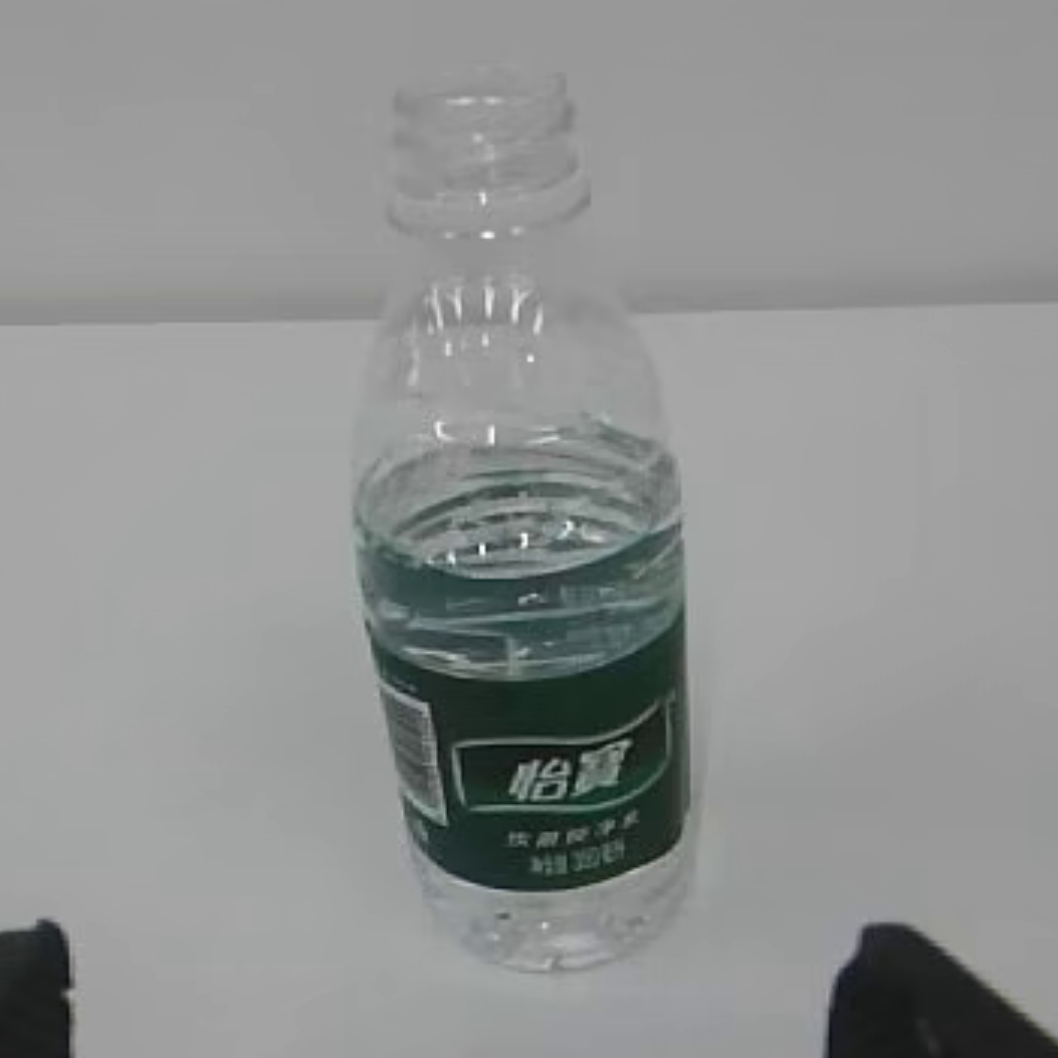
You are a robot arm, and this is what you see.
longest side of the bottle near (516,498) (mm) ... 176
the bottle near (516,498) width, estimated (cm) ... 6
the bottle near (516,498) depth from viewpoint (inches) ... 10
